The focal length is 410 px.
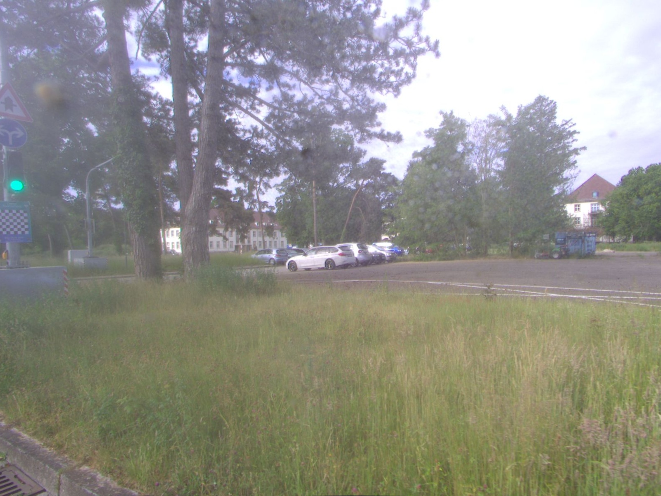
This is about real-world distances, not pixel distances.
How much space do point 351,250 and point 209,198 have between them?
43.8 ft

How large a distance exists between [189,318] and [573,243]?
27.5 m

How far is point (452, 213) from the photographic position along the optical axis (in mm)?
30288

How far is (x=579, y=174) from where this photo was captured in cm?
2485

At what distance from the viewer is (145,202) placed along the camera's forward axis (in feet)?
38.6

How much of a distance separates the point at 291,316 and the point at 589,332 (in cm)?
419

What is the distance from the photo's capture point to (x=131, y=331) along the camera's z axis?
6.08m

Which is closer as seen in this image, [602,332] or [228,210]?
[602,332]

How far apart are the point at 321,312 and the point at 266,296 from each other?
8.83ft

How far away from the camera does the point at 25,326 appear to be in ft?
18.8

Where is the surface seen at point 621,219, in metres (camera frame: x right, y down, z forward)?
(53.70, -5.13, 72.00)

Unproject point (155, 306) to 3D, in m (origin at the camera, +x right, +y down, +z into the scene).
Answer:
(-3.40, 1.09, 8.09)

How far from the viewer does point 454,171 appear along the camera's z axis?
99.7 ft

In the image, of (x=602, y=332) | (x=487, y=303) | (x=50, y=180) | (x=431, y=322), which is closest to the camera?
(x=602, y=332)

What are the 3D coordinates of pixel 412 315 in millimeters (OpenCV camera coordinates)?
(1268, 988, 6123)

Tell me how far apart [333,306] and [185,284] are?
582 cm

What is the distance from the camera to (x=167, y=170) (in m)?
62.6

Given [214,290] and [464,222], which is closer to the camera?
[214,290]

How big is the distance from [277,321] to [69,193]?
41.3 metres

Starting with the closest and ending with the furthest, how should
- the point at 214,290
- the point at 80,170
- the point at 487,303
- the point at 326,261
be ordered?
the point at 487,303 < the point at 214,290 < the point at 326,261 < the point at 80,170

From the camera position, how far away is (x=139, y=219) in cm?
1173

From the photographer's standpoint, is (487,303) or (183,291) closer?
(487,303)

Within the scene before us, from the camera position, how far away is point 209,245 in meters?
12.2
